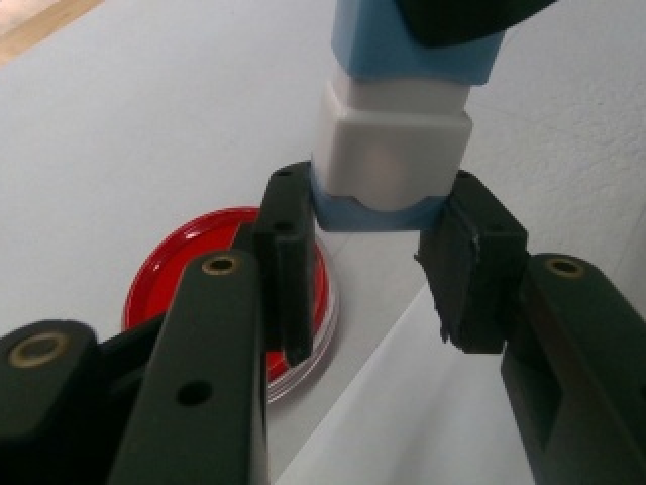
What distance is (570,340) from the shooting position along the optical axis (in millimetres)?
59

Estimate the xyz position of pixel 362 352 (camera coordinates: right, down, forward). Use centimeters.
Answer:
(1.4, 3.9, 15.3)

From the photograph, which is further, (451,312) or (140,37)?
(140,37)

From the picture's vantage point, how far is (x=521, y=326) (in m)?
0.078

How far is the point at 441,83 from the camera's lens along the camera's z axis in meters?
0.077

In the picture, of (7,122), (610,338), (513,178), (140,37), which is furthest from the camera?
(140,37)

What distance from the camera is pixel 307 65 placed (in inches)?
10.03

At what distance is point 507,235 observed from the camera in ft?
0.253

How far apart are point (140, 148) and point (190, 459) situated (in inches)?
8.75

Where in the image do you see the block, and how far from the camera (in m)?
(394, 142), 0.082 m

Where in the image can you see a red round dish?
(160, 279)

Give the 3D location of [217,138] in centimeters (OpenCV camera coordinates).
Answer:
(-5.5, -5.5, 23.2)

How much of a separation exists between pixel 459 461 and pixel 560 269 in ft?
0.261

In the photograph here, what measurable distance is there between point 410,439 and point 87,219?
177mm

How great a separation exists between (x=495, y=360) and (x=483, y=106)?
0.422ft

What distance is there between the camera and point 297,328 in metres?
0.085

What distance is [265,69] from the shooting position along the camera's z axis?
10.21 inches

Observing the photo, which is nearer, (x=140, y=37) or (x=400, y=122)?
(x=400, y=122)

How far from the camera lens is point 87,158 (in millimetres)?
241
